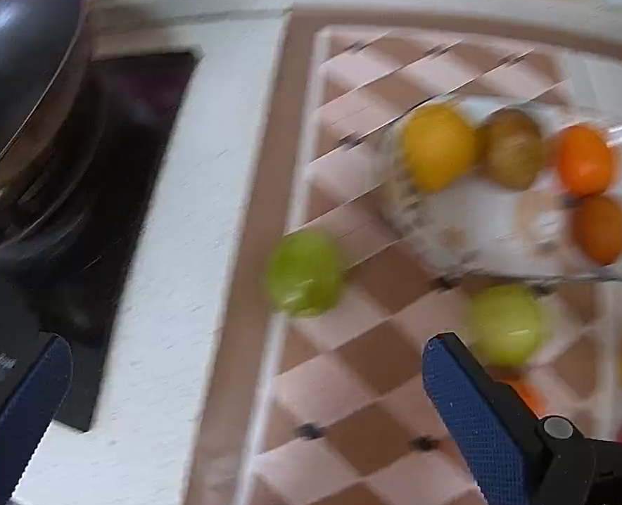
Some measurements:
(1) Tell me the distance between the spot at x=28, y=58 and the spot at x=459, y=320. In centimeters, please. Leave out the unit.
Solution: 47.1
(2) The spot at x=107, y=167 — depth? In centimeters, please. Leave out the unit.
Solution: 37.8
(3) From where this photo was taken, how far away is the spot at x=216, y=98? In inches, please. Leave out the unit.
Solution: 15.7
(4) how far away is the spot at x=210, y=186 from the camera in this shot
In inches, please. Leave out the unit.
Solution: 14.3
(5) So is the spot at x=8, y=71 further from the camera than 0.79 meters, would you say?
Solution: no
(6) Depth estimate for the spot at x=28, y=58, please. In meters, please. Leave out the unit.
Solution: 0.341
